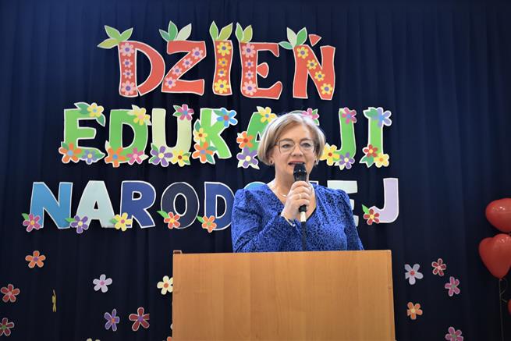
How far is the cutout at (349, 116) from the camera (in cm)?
278.5
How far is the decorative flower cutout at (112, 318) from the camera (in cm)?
265.3
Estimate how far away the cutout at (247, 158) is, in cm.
275.7
